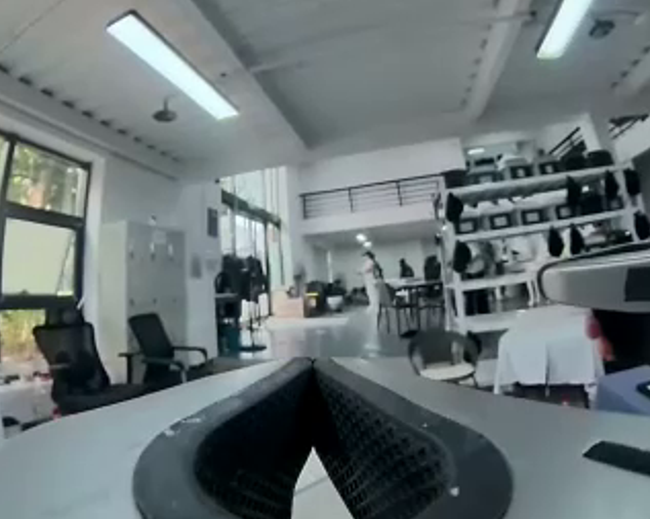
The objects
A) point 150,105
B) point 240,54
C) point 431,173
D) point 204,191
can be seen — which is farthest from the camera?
point 431,173

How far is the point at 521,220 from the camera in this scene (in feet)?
8.658

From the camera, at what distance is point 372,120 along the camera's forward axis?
3267 mm

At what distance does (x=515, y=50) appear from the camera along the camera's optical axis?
2.086 meters

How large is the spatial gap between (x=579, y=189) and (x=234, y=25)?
3.203m

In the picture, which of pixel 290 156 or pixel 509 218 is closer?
pixel 509 218

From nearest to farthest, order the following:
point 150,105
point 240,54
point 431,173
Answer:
point 240,54
point 150,105
point 431,173

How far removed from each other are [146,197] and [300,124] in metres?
2.101

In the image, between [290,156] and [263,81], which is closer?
[263,81]

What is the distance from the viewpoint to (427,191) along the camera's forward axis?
5.564 m

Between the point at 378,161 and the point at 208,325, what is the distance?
4250 millimetres

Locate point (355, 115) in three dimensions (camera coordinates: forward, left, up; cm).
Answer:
(314.2, -35.2, 155.4)

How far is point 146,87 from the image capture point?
2.142m

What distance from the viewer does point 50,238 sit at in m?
2.450

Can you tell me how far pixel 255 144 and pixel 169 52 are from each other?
7.272 ft

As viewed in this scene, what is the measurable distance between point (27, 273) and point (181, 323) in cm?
166.7

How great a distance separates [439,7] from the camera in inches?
64.63

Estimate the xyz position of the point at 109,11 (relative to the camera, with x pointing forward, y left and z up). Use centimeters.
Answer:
(129.2, 134.6, 150.3)

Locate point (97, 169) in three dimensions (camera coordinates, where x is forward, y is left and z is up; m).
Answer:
(2.805, 2.494, 0.917)

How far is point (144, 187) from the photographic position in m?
3.390

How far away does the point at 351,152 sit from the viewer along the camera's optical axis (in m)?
3.517

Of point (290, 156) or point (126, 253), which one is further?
point (290, 156)

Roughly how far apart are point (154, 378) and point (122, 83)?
2.490m
